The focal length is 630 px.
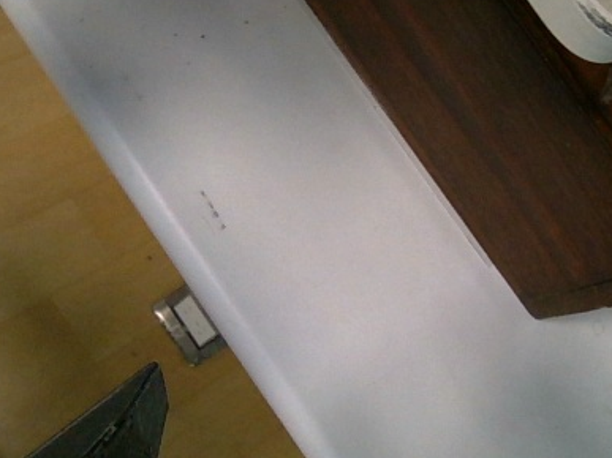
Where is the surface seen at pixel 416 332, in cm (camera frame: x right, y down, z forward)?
(5.3, 5.0, 29.9)

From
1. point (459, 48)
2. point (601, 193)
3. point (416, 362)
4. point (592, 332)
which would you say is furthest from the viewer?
point (592, 332)

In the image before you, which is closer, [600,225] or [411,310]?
[600,225]

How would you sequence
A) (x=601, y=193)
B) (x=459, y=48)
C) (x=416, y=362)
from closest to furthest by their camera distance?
1. (x=601, y=193)
2. (x=459, y=48)
3. (x=416, y=362)

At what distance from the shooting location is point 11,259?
956 millimetres

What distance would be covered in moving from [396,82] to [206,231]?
11.2cm

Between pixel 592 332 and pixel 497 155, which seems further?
pixel 592 332

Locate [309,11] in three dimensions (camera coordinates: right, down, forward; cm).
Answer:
(0.2, -11.2, 32.8)

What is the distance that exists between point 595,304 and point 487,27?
0.424ft

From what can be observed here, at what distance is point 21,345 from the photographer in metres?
0.934

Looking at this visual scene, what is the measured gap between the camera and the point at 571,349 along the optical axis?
0.316 m

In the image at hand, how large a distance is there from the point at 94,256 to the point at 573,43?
0.909 m

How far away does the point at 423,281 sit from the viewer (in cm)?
30.6

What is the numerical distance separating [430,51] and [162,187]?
132 millimetres

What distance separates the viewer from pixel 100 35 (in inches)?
11.81

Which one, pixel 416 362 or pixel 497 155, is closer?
pixel 497 155

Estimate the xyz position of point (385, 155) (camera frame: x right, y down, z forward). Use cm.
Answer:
(4.0, -3.7, 31.8)

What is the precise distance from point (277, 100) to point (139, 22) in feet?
0.240

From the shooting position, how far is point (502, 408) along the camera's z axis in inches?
11.80

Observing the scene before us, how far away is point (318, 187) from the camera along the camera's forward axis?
12.03 inches

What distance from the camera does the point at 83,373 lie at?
943mm

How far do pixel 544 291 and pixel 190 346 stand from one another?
75.6 centimetres

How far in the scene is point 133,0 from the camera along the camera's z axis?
0.308 metres
